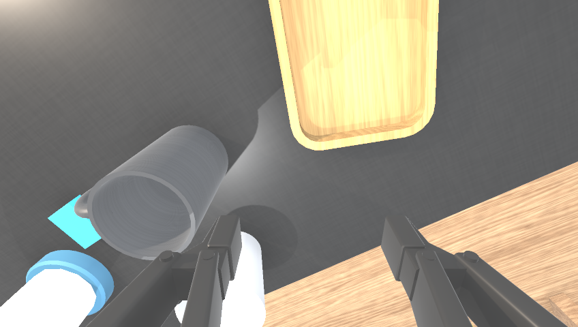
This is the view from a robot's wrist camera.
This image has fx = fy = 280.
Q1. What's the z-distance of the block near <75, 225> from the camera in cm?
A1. The photo places the block near <75, 225> at a depth of 28.5 cm.

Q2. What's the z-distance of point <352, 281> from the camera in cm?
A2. The photo places point <352, 281> at a depth of 132.5 cm.

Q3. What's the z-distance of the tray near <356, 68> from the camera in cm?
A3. The photo places the tray near <356, 68> at a depth of 23.6 cm.

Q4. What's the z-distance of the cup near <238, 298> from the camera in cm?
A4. The photo places the cup near <238, 298> at a depth of 29.6 cm.

